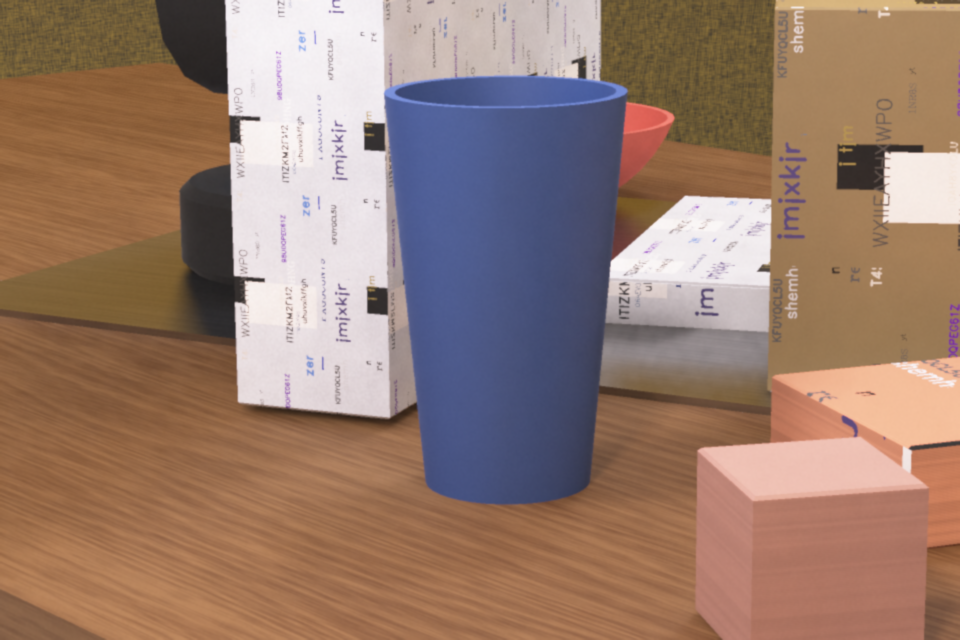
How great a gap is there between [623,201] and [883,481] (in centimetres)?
57.2

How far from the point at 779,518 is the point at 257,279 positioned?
261 mm

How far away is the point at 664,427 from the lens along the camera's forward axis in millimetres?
745

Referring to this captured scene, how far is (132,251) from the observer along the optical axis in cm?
100.6

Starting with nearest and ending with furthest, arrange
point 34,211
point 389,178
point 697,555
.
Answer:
point 697,555
point 389,178
point 34,211

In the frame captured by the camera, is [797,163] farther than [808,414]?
Yes

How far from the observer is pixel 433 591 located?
0.600 m

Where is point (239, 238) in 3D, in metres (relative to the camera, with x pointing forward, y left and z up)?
(0.752, 0.075, 0.025)

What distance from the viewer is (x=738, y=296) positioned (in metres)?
0.856

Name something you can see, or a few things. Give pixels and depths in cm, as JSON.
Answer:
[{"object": "cup", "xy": [506, 274], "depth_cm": 64.9}]

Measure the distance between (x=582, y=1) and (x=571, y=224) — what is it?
0.804ft

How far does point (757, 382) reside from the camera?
30.98 inches

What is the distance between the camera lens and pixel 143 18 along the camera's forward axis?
3424 millimetres

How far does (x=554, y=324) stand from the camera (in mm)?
656

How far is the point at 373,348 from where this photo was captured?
743 millimetres

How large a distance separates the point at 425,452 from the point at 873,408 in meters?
0.125

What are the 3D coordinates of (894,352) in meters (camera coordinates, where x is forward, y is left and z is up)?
(0.766, -0.131, -0.010)

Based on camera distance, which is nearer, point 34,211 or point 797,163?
point 797,163
